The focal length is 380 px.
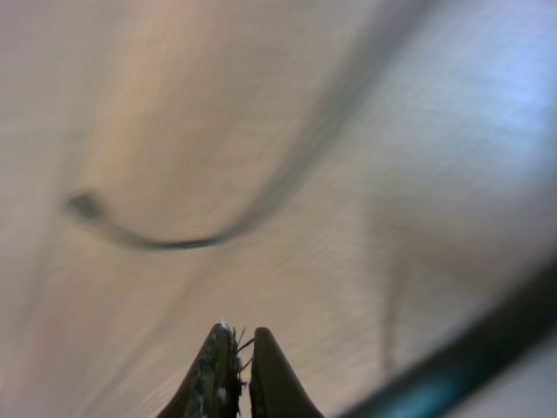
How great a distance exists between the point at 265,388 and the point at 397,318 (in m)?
0.107

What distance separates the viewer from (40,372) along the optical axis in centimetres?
50.7

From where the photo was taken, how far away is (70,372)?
423 mm

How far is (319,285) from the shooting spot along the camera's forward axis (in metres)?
0.178

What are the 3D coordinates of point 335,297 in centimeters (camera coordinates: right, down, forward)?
(2.6, 4.0, 17.4)

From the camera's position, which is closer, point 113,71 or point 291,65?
point 291,65

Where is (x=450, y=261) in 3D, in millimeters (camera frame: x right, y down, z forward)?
(61, 19, 140)

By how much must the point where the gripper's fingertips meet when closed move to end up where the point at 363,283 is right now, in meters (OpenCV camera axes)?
(0.043, -0.003, 0.069)

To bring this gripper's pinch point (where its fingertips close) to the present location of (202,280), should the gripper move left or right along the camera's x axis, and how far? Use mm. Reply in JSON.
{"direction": "left", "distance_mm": 40}

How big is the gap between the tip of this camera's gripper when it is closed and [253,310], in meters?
0.116

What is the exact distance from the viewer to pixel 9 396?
669 millimetres

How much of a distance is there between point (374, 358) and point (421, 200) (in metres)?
0.073

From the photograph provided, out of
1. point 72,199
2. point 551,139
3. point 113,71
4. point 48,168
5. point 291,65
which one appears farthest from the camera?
point 72,199

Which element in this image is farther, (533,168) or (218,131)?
(218,131)

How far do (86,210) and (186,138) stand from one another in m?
0.160

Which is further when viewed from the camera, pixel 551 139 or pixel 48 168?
pixel 48 168

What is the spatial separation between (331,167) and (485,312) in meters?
0.078

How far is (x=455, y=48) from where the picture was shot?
0.127 metres

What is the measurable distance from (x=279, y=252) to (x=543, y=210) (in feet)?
0.356

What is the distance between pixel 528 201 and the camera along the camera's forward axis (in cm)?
12.2

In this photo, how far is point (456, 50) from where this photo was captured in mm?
127

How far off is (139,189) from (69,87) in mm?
91

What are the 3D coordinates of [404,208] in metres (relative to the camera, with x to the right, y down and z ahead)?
(0.047, 0.000, 0.147)

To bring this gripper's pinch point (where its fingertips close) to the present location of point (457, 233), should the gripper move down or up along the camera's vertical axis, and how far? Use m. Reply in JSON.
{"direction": "up", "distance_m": 0.026}

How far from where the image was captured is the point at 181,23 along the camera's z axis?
205 mm

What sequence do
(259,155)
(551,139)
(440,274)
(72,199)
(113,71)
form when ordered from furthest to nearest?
(72,199) > (113,71) > (259,155) > (440,274) > (551,139)

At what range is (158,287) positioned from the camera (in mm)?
267
